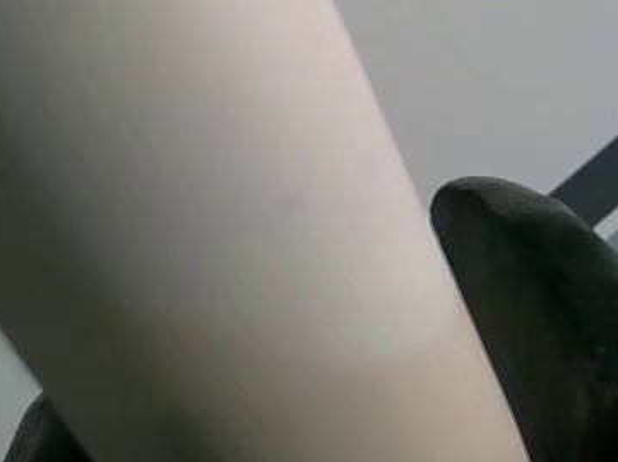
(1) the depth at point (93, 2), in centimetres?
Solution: 4.7 cm
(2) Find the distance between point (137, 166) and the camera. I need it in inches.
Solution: 2.0 in
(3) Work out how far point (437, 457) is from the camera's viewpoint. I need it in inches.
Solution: 2.3 in
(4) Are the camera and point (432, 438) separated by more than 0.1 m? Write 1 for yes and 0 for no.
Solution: 0
